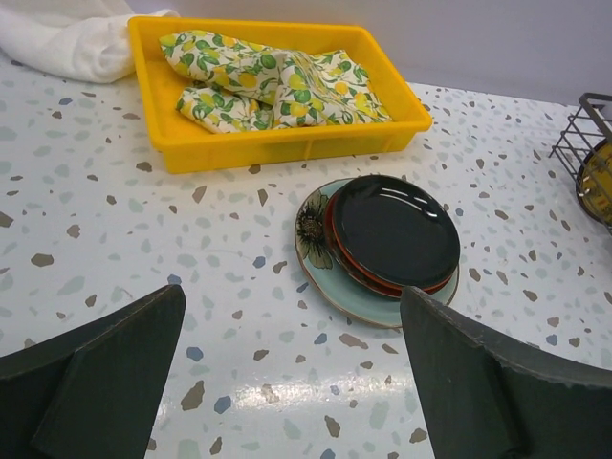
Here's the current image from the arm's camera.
Is the camera more than 8.6 in away from the spot at pixel <136, 38>? Return a boolean. True
Is the camera more than 50 in away from the spot at pixel <502, 184>? Return a boolean. False
Is the camera more than 10 in away from the spot at pixel <265, 73>? Return a boolean. True
Is the camera more than 10 in away from the spot at pixel <553, 72>? Return a boolean. True
Is the camera more than 2 in away from the spot at pixel <481, 372>? Return a boolean. True
Is the camera more than 10 in away from the spot at pixel <154, 255>? Return a boolean. True
Estimate depth: the spot at pixel <383, 383>. (Unit: inches) Measured from the camera, the spot at pixel <383, 383> is 14.2 in away.
